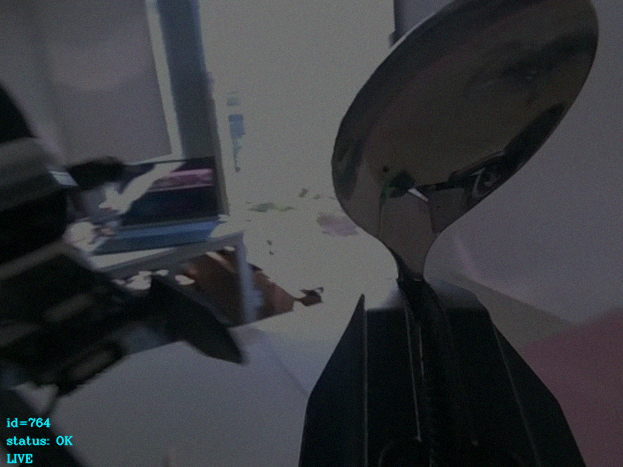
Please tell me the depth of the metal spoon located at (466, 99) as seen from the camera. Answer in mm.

around 88 mm

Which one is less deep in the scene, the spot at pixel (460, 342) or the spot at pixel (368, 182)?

the spot at pixel (460, 342)

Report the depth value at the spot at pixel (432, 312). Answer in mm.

around 79 mm

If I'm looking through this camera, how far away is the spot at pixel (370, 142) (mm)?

around 89 mm

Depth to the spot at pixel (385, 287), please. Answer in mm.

around 91 mm

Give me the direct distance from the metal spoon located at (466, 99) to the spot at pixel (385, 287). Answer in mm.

around 37 mm

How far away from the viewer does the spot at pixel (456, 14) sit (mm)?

around 81 mm

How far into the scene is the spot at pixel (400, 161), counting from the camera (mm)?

around 92 mm

